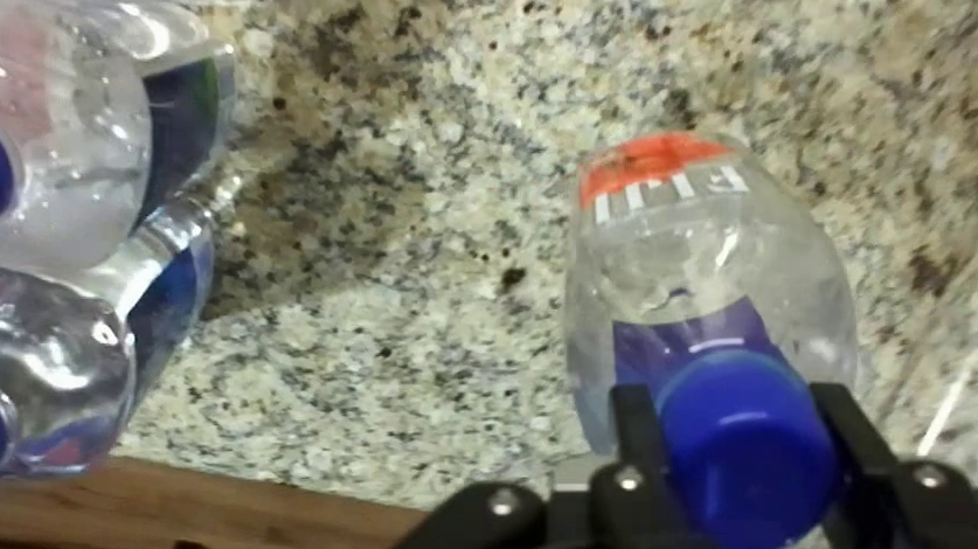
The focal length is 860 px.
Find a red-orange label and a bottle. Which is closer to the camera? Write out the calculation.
Red-orange label: at (640, 161), depth: about 24.3 cm
Bottle: at (708, 290), depth: about 17.5 cm
Comparison: 17.5 < 24.3
Closer: bottle
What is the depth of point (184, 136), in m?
0.255
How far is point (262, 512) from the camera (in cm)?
136.8
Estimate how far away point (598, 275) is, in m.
0.193
